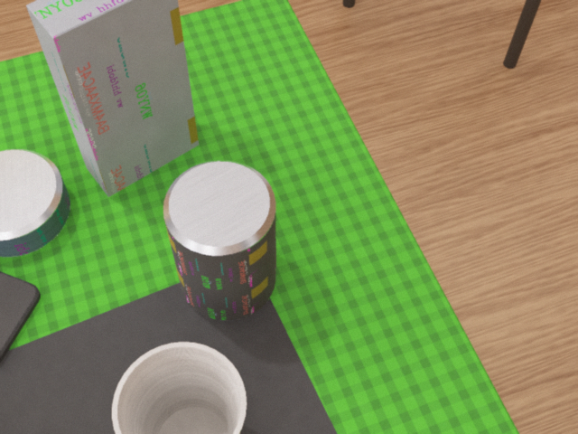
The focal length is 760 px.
Of the box located at (120, 82) and pixel (442, 42), the more distant from the viewpoint is pixel (442, 42).
Looking at the can located at (223, 238) and pixel (317, 104), what sits nearer the lens is the can located at (223, 238).
Looking through the camera, pixel (309, 424) is about 529 millimetres away.
The camera sees pixel (468, 12) at a depth of 1691 millimetres.
The distance separating the box located at (120, 82) and the can located at (223, 238) is roughly 145 millimetres.
The photo places pixel (196, 307) at a depth of 562 millimetres.
From where the picture was taken, pixel (197, 275) is about 508 millimetres away.
